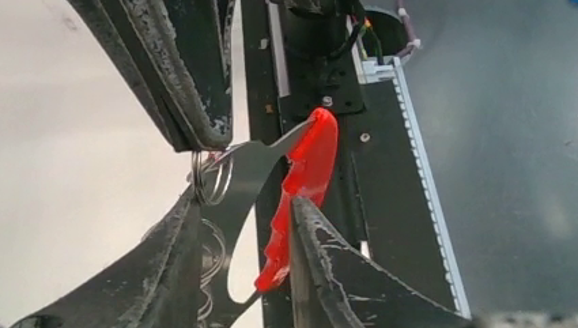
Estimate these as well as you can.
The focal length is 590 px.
How far is the point at (25, 138) from where the picture was taken?
1) 0.582 m 2) 0.924 m
Answer:
1
Estimate depth: the point at (215, 174).
1) 0.147 m 2) 0.337 m 3) 0.097 m 4) 0.223 m
Answer:
1
Depth-wise, the point at (283, 290) or the point at (235, 57): which comes first?
1) the point at (283, 290) 2) the point at (235, 57)
Answer:
1
Find the depth of the point at (463, 46).
1) 0.336 m 2) 0.627 m
Answer:
2
How far do you reckon the point at (352, 117) is from the point at (283, 290)?
1) 0.359 m 2) 0.096 m 3) 0.185 m
Answer:
3
How much distance separates the camera from the point at (352, 117)?
1) 1.236 m 2) 5.665 m 3) 0.578 m 4) 2.646 m
Answer:
3
